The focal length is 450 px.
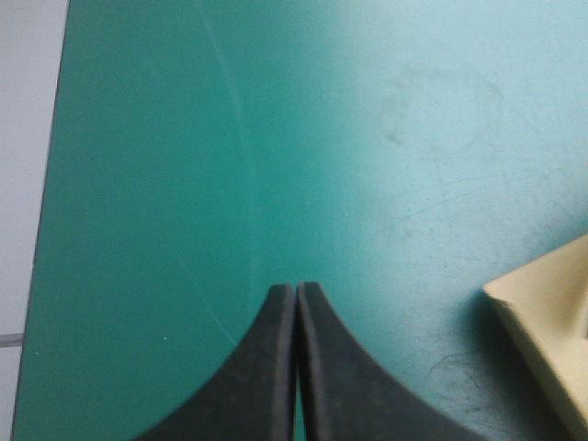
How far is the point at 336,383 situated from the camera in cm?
7.3

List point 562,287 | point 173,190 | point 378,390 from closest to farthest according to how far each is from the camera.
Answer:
point 378,390
point 562,287
point 173,190

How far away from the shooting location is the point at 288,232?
36.5 centimetres

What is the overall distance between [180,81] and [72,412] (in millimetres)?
292

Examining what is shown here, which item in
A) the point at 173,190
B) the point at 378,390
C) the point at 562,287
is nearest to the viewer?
the point at 378,390

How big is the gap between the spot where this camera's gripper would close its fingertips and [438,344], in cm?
23.7

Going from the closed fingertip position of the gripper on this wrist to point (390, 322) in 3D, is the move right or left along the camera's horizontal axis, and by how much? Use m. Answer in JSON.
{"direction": "right", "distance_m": 0.071}

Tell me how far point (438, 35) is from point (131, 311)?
13.60 inches

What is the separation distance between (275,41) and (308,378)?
1.253 ft

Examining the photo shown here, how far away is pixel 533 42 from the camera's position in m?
0.376

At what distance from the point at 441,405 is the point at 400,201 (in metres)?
0.146

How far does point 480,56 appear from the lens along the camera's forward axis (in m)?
0.381

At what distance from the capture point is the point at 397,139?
0.372 metres

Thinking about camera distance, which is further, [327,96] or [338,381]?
[327,96]

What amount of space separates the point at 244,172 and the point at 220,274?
0.088 metres

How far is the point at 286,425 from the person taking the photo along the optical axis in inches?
2.48

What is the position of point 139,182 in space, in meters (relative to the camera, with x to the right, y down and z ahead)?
(-0.133, -0.014, 0.402)

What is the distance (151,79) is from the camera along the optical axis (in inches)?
17.05

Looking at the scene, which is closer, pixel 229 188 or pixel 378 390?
pixel 378 390

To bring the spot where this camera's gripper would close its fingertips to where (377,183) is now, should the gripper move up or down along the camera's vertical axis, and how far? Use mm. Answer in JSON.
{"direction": "up", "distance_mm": 43}

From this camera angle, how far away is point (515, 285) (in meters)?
0.324

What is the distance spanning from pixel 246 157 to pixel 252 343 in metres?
0.312

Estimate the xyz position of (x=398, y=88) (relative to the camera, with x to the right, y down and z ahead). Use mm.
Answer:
(91, -92, 385)

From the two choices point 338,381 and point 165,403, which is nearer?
point 338,381

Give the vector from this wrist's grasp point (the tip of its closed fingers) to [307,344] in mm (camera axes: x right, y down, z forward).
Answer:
(2, -4, -33)

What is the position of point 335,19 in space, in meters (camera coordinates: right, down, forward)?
(0.041, -0.163, 0.417)

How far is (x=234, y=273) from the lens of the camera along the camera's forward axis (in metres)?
0.362
